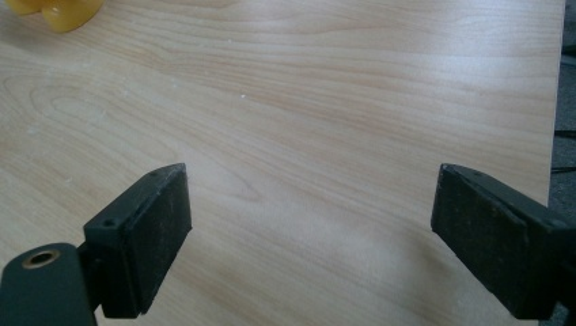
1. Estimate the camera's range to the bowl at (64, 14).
Around 21.7 cm.
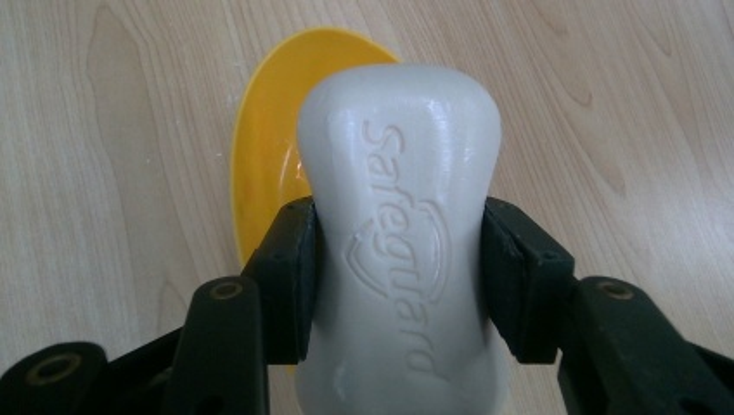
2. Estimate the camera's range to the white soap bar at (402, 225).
Around 6.9 cm.
